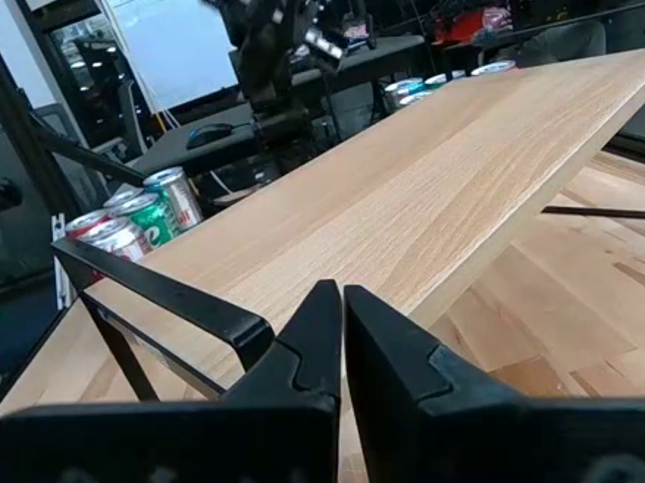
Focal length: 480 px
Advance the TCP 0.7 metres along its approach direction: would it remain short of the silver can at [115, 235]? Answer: No
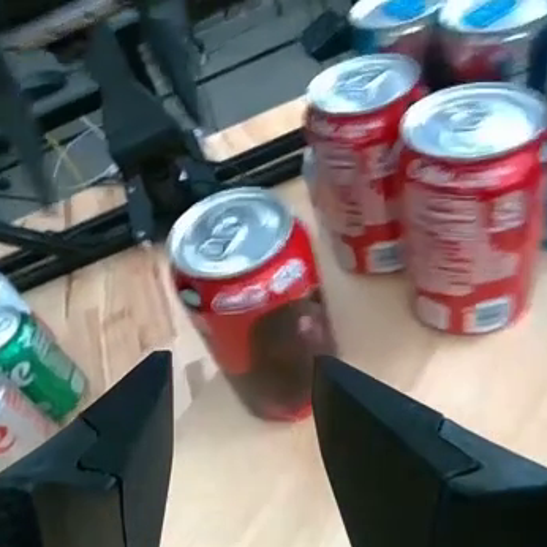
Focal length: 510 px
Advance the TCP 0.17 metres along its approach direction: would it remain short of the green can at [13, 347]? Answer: Yes
